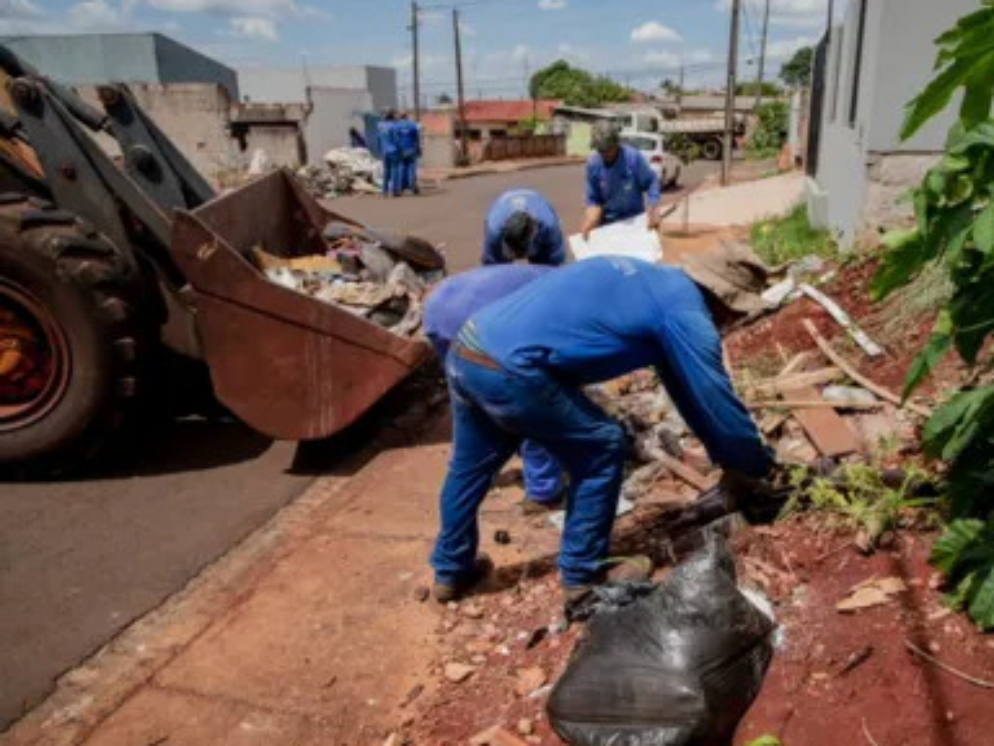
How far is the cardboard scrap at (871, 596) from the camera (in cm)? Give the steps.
Edges: (836, 603), (906, 585)
Real span ≈ 23.7 cm
Span in pixels = √((906 - 836)² + (603 - 585)²) = 72 px
Focal length ≈ 850 px
Distance from the camera = focal length × real span / span in pixels = 850 × 23.7 / 72 = 279.8 cm
